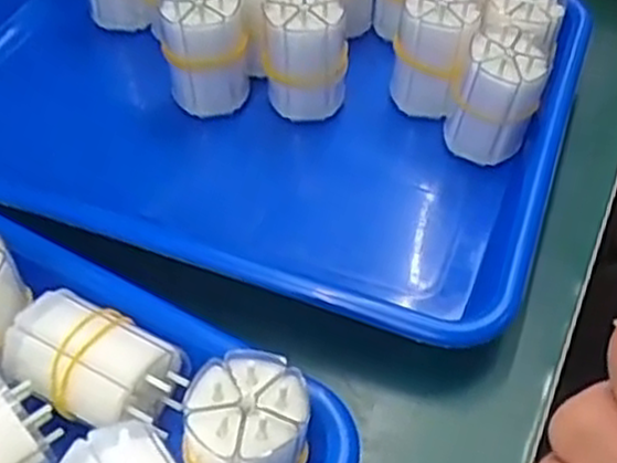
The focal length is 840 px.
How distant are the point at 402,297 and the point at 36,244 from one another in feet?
0.504

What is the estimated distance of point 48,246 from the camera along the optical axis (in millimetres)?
354

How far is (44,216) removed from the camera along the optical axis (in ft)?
1.184

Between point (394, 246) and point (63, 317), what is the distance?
0.480 ft

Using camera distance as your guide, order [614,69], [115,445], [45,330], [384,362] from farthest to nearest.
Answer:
[614,69], [384,362], [45,330], [115,445]

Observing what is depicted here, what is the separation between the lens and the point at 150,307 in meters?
0.335

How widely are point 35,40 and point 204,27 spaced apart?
5.85 inches

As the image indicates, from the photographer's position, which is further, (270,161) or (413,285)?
(270,161)

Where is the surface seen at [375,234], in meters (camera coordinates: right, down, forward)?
(0.031, 0.002, 0.389)

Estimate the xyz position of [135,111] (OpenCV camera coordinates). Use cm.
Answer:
(-10.0, -7.0, 50.0)

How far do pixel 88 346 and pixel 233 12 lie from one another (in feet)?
0.580

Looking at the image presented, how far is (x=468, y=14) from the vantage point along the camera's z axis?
39.5 centimetres

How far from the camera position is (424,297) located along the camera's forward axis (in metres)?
0.363

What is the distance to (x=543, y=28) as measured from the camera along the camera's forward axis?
389 mm

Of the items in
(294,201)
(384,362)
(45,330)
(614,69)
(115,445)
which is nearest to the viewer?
(115,445)

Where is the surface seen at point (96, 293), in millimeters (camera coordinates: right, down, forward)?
(-82, 24, 337)

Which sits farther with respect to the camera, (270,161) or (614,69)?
(614,69)

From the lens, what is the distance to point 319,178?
0.418 meters

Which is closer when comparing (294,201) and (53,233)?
(53,233)

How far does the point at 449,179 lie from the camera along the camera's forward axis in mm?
412

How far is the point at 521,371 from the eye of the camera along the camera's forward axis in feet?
1.712

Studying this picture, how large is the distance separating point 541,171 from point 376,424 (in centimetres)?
16.2

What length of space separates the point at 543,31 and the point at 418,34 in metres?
0.059
